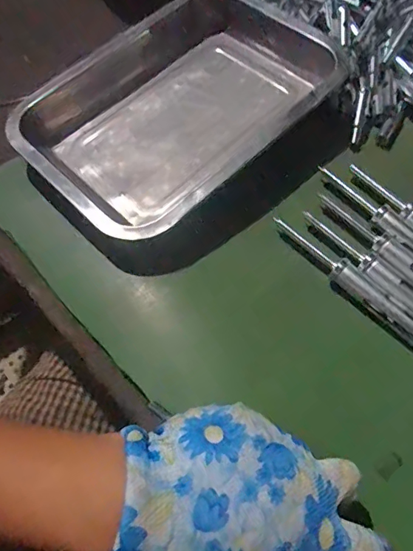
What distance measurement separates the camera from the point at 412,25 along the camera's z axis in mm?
403

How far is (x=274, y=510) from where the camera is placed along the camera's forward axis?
203 millimetres

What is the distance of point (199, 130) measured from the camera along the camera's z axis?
41.1cm

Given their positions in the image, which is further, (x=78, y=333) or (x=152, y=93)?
(x=152, y=93)

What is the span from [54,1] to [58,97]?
0.774ft

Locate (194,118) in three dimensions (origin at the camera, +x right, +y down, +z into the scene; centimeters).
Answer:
(-1.1, -14.1, 41.7)

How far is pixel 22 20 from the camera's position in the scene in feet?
1.904

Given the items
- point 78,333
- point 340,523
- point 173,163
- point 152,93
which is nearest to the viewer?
point 340,523

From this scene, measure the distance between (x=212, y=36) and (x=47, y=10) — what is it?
10.03 inches

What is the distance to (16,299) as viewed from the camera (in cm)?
93.2

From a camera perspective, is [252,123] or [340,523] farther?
[252,123]

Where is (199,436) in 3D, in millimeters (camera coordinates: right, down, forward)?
(-3, 79, 224)

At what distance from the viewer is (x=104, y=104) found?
1.417 ft

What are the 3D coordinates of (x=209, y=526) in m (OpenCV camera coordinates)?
(0.002, 0.109, 0.199)

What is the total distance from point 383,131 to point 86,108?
0.870 ft

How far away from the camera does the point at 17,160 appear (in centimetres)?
40.1

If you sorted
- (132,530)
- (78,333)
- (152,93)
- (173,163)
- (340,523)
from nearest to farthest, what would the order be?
(132,530), (340,523), (78,333), (173,163), (152,93)

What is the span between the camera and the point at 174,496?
0.674 ft

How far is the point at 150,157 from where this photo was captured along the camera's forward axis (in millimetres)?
400

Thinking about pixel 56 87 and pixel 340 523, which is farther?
pixel 56 87

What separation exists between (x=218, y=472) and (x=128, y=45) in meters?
0.380

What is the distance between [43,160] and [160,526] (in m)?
0.286

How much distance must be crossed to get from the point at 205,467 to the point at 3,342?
84.8 centimetres
